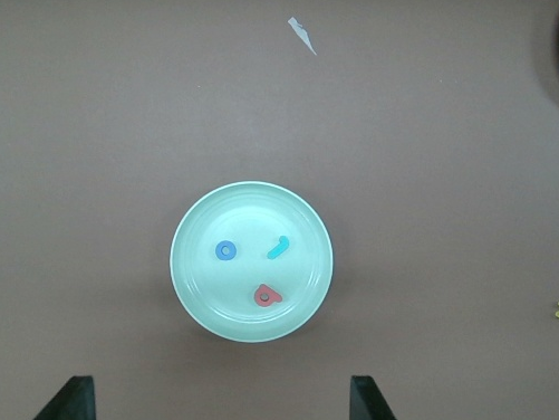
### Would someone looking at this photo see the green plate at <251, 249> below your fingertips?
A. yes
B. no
B.

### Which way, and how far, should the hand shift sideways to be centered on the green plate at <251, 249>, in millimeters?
right by 10 millimeters

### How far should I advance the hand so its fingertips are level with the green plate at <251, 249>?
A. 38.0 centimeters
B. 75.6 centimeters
A.

